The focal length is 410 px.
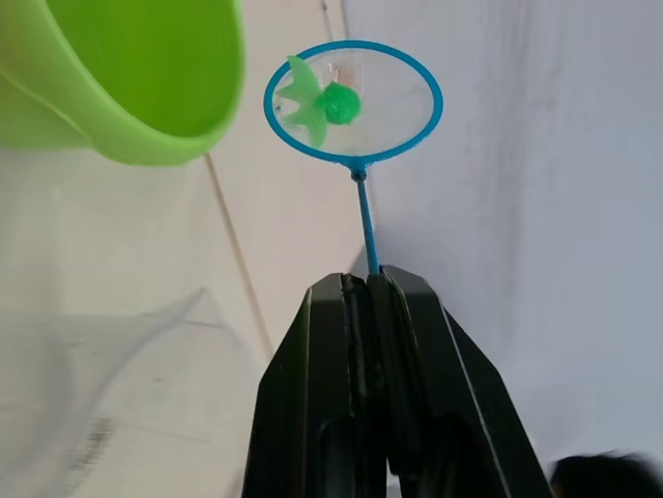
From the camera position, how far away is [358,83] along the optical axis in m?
0.181

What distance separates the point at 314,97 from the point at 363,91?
2.2 centimetres

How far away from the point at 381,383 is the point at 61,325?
0.206 m

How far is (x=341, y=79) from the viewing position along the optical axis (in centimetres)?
18.0

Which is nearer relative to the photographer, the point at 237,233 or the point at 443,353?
the point at 443,353

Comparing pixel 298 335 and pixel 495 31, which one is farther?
pixel 495 31

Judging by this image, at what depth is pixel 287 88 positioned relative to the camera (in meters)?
0.173

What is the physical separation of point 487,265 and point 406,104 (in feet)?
2.018

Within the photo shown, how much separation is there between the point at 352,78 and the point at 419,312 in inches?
5.58

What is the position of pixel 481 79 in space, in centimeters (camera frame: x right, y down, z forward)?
(21.6, -24.0, 58.3)

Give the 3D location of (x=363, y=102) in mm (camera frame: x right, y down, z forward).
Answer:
(14, -62, 176)

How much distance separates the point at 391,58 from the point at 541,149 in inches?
19.85

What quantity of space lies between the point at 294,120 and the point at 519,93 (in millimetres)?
524

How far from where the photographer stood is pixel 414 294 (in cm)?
7.2

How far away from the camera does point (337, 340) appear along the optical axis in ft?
0.212

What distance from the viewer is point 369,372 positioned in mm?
64

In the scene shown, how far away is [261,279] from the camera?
1.324 ft

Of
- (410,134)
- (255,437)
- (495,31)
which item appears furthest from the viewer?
(495,31)

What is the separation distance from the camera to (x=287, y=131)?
166mm

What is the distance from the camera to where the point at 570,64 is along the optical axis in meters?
0.534

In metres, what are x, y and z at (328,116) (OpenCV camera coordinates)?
(-0.001, -0.054, 0.170)

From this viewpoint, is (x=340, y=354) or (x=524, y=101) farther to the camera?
(x=524, y=101)

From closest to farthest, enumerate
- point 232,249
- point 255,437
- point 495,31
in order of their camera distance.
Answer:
point 255,437 < point 232,249 < point 495,31
